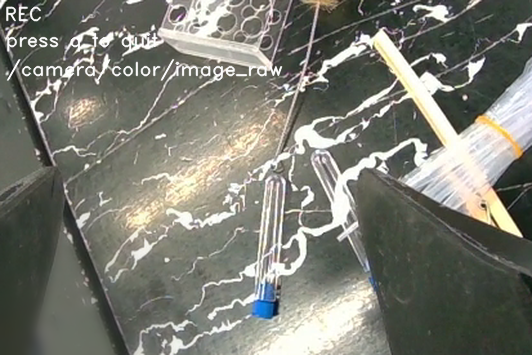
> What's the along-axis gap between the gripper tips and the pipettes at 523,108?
8.1 cm
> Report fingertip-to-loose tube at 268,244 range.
18.2 cm
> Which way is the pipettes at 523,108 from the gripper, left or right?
right
